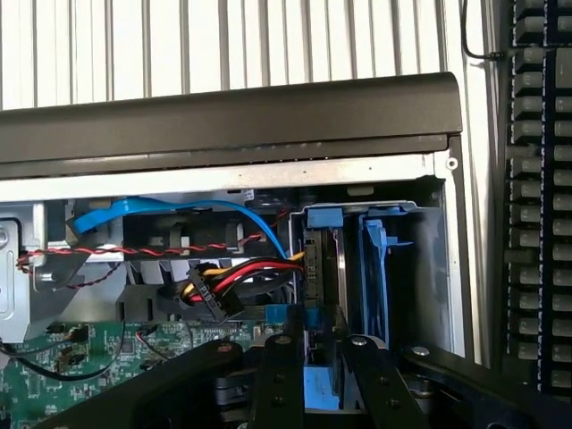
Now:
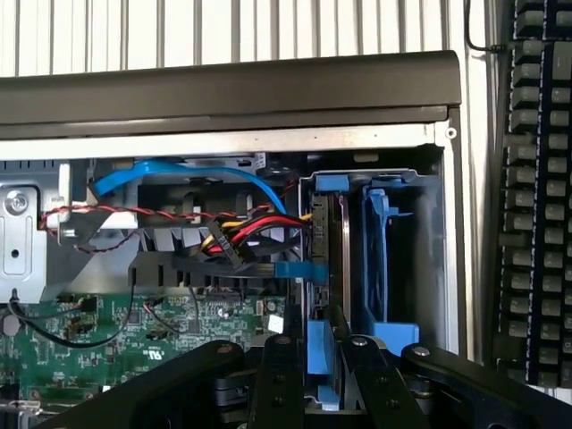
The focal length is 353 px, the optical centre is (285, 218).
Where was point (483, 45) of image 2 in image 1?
[481, 52]
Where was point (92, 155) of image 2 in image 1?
[68, 196]
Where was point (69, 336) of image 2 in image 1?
[60, 368]
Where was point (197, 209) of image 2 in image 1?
[186, 240]
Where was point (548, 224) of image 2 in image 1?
[556, 240]
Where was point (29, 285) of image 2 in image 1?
[12, 323]
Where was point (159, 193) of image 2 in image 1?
[146, 224]
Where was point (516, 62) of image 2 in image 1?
[516, 70]
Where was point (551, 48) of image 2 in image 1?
[553, 55]
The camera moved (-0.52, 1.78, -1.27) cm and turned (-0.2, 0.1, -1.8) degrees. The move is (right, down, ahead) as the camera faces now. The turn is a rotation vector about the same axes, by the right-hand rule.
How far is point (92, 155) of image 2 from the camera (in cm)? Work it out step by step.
In image 1: (68, 196)
Lens distortion: small
Without the rotation = (68, 196) rotated by (0.2, -0.1, 1.8) degrees = (68, 188)
Parallax in y = 188 - 155 = 33 px
Pixels from centre = 188 - 218 = -30 px
Depth = (focal length × move down - pixels from centre × move ahead) / parallax = (353 × 1.78 - (-30) × (-1.27)) / 33 = (628.34 - 38.1) / 33 = 590.24 / 33 = 17.9 cm
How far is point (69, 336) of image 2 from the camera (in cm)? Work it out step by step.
In image 1: (60, 368)
Lens distortion: small
Without the rotation = (60, 368) rotated by (0.2, -0.1, 1.8) degrees = (55, 360)
Parallax in y = 360 - 336 = 24 px
Pixels from centre = 360 - 218 = 142 px
Depth = (focal length × move down - pixels from centre × move ahead) / parallax = (353 × 1.78 - 142 × (-1.27)) / 24 = (628.34 - (-180.34)) / 24 = 808.68 / 24 = 33.7 cm
